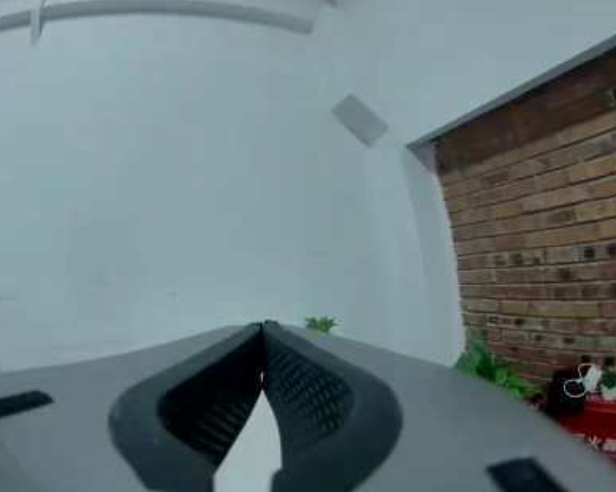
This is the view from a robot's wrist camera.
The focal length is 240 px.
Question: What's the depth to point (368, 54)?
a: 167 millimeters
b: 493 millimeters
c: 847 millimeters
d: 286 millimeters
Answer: c: 847 millimeters

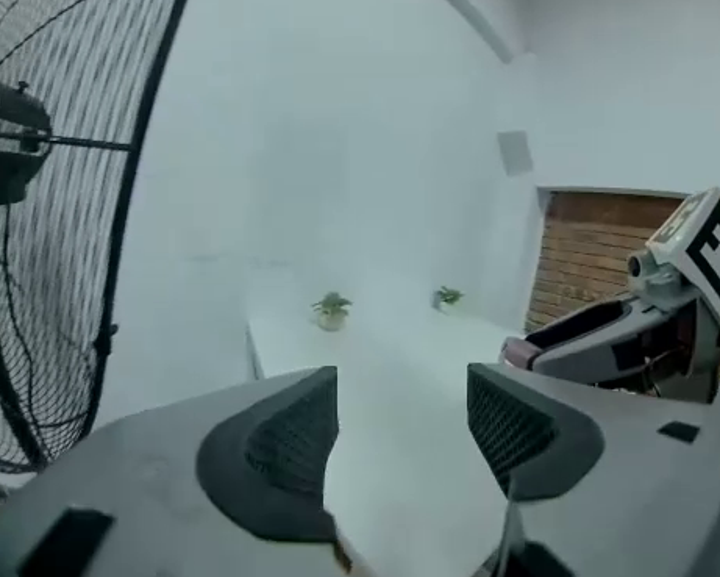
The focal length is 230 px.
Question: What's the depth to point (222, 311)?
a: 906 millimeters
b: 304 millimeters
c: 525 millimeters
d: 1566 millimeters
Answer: c: 525 millimeters

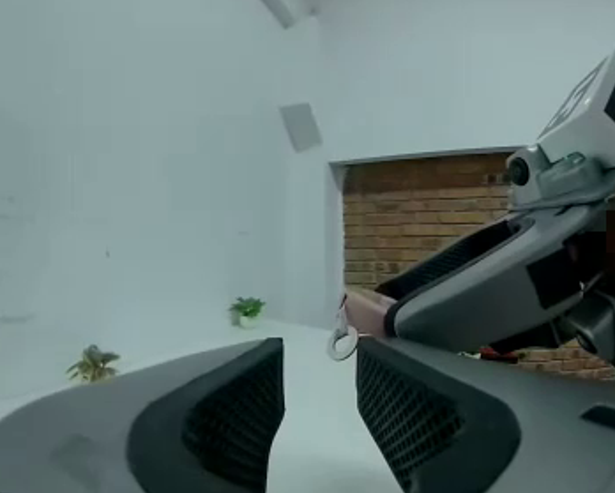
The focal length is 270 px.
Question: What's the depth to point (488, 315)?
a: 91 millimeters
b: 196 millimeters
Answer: a: 91 millimeters

